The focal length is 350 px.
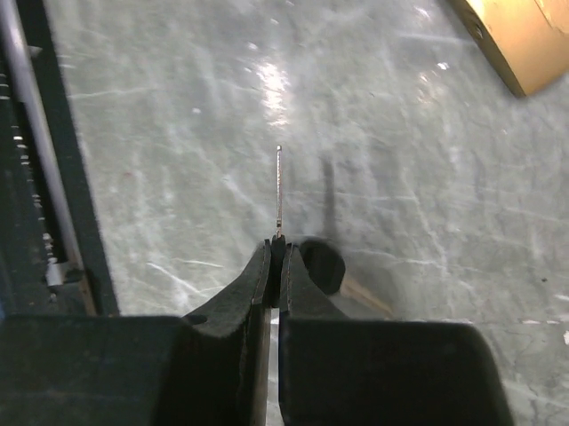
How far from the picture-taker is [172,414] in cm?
3.4

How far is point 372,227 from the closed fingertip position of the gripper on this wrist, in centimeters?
5.6

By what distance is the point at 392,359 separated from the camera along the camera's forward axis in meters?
0.031

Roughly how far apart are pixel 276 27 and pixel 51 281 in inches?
8.59

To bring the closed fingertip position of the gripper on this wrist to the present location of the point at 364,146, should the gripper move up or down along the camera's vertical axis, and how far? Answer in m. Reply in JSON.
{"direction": "up", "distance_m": 0.050}

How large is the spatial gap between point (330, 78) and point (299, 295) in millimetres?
115

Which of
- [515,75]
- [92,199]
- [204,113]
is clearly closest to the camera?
[515,75]

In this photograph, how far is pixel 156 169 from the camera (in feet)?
0.656

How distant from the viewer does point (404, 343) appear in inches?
1.26

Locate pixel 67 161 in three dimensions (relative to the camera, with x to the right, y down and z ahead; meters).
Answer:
(-0.142, -0.032, 0.221)

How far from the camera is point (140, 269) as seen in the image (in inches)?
8.58

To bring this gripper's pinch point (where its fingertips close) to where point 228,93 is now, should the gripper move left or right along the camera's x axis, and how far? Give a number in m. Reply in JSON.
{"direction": "left", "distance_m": 0.027}

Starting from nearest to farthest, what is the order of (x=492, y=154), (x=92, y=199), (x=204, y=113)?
(x=492, y=154)
(x=204, y=113)
(x=92, y=199)

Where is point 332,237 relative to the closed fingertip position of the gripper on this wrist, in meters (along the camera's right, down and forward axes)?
(0.027, -0.005, 0.034)

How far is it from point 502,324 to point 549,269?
3.5 cm

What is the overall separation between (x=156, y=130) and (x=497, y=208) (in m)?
0.179

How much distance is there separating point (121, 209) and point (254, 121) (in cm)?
10.1

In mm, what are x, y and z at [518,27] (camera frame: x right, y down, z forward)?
(86, -69, 130)

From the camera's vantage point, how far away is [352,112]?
168 mm

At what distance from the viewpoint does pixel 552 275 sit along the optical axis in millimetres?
162

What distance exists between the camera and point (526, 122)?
151mm

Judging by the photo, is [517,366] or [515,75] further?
[517,366]

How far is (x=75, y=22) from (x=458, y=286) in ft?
0.818

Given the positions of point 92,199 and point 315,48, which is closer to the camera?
point 315,48

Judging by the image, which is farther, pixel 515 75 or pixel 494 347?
pixel 494 347

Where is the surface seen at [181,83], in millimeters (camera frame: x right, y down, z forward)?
(-58, -68, 185)

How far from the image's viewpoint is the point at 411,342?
32mm
